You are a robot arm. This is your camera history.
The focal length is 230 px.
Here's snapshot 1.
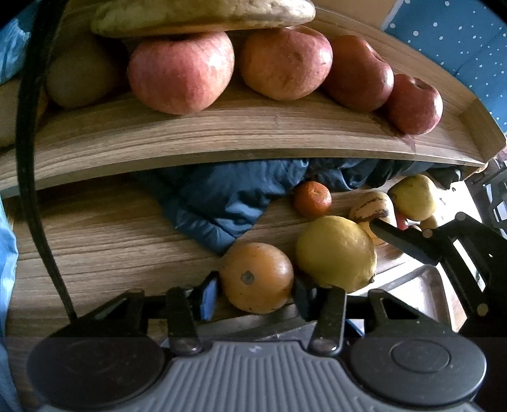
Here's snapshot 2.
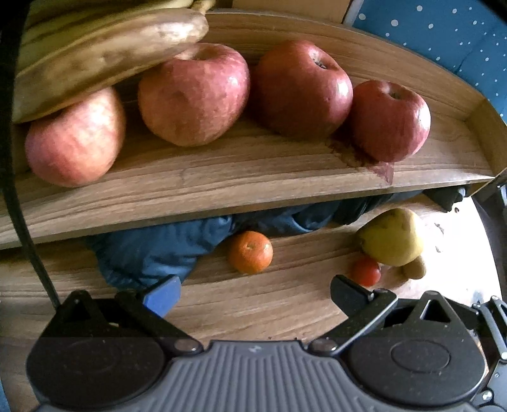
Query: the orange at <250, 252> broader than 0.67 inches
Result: Yes.
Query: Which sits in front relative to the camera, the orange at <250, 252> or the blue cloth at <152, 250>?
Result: The blue cloth.
